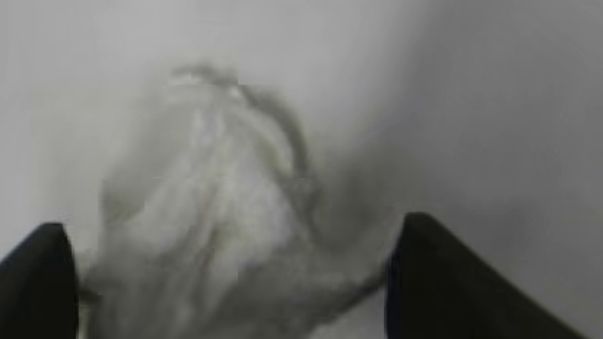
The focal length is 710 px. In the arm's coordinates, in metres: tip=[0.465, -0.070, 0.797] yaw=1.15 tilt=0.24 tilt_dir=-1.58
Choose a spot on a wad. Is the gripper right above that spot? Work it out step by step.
Wad: pixel (216, 244)
Going straight down, the gripper lands at: (234, 278)
Gap right in the picture ≈ -0.003 m
Gap up in the picture ≈ 0.005 m
Picture right, in the arm's axes = (cos(yaw), sin(yaw)) = (cos(1.15), sin(1.15)) = (0.408, 0.913)
Picture up, in the arm's axes = (-sin(yaw), cos(yaw)) = (-0.913, 0.408)
Move = gap right × picture right + gap up × picture up = -0.003 × (0.408, 0.913) + 0.005 × (-0.913, 0.408) = (-0.006, -0.001) m
Target = tip + move = (0.465, -0.070) + (-0.006, -0.001) = (0.459, -0.071) m
Length of the move = √((-0.006)² + (-0.001)²) = 0.006 m
Lined up (within 0.02 m)? 0.006 < 0.02, so yes
